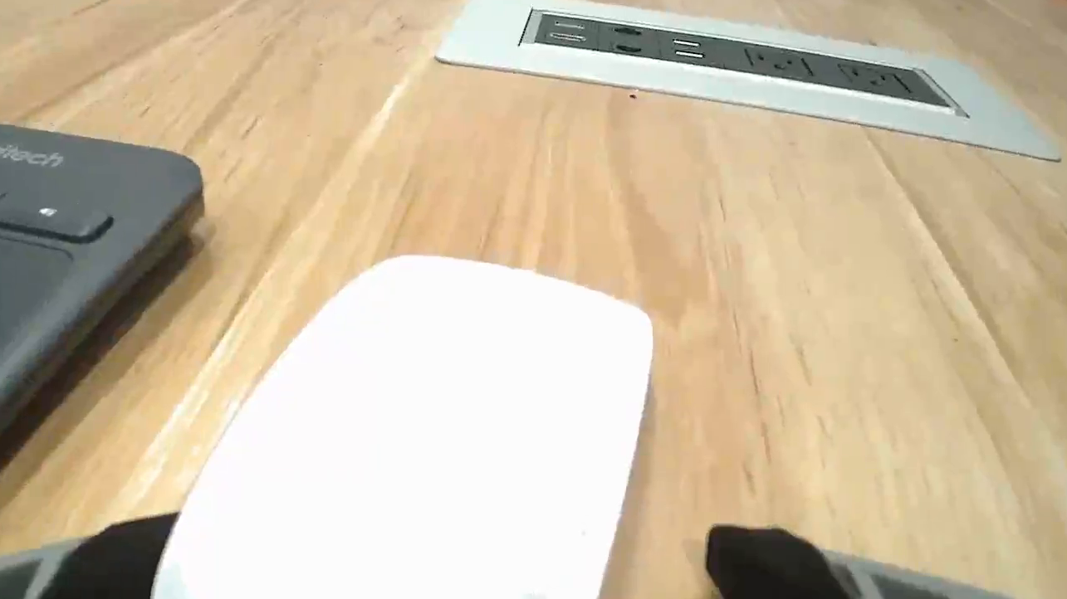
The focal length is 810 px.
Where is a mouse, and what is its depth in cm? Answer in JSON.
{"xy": [401, 527], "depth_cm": 10.4}
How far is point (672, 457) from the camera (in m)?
0.142
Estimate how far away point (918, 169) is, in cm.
26.2
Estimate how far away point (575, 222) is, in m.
0.211
